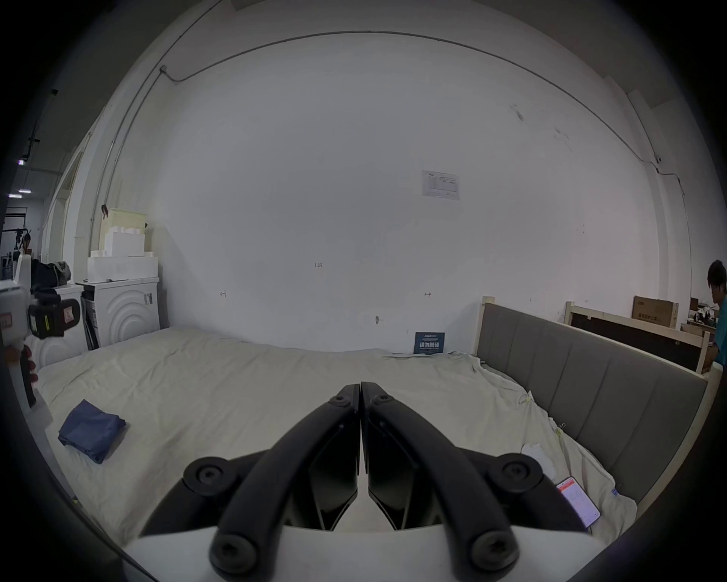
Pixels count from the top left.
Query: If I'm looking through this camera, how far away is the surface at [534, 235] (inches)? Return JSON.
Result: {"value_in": 43}
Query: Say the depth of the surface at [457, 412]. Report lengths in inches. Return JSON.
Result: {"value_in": 22}
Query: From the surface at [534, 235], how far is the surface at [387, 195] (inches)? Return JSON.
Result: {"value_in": 40}
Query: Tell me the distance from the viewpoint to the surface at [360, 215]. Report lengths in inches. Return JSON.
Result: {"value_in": 44}
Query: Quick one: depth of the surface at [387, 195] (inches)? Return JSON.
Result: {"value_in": 44}
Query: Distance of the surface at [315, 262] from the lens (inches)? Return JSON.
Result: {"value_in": 46}
